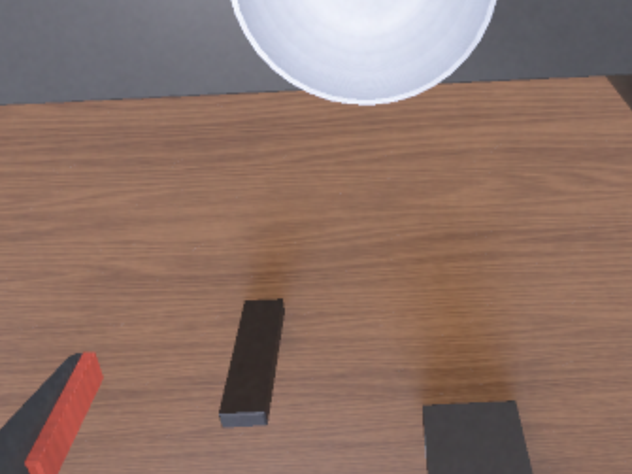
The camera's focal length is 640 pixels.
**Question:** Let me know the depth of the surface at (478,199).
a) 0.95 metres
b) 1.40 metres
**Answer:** b

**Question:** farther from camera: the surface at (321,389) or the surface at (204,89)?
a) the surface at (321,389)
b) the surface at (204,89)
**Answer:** a

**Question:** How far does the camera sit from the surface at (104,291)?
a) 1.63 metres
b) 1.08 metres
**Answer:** a

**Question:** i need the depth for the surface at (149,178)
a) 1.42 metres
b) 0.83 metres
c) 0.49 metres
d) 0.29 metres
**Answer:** a

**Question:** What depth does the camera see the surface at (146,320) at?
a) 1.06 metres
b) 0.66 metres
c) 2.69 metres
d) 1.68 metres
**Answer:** d

